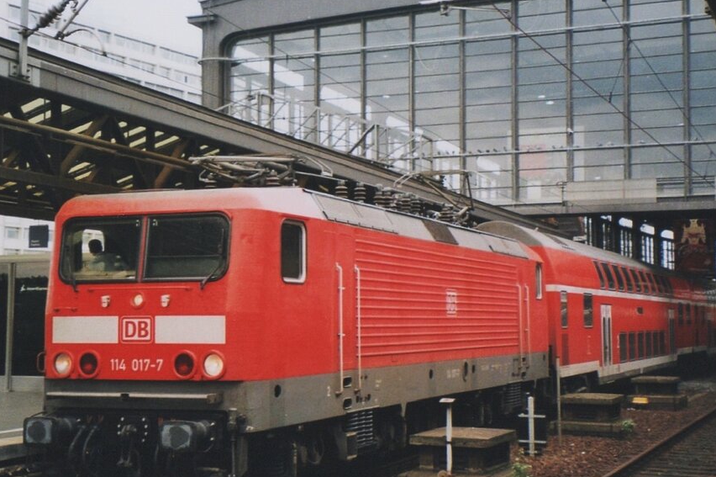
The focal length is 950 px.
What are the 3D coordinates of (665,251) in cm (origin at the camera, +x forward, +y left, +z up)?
(5312, -1701, -69)

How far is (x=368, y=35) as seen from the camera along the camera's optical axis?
122 feet

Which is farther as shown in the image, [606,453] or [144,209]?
[606,453]

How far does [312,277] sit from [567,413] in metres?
9.10

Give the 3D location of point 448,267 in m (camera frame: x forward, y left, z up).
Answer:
(13.51, -1.28, -0.42)

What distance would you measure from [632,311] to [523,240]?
6926mm

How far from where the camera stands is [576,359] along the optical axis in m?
19.6

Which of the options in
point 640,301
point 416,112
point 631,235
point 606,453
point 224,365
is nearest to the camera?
point 224,365

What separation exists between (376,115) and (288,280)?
27.2 m

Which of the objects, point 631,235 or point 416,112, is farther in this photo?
point 631,235

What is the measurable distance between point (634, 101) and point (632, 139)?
1330mm

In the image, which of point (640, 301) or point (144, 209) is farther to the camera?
point (640, 301)

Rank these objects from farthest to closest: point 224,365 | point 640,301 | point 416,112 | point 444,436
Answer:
point 416,112
point 640,301
point 444,436
point 224,365

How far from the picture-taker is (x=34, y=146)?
1349 centimetres

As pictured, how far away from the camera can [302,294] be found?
32.3 ft

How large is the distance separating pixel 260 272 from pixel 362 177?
357 inches

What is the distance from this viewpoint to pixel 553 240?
19657mm

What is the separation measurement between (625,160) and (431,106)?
7378mm

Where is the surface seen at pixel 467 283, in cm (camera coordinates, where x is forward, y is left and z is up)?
(1426, -164, -66)

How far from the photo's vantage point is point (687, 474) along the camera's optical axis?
13.3 metres

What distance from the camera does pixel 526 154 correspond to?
34228 millimetres

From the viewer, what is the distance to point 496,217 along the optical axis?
24464 mm

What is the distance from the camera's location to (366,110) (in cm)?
3650
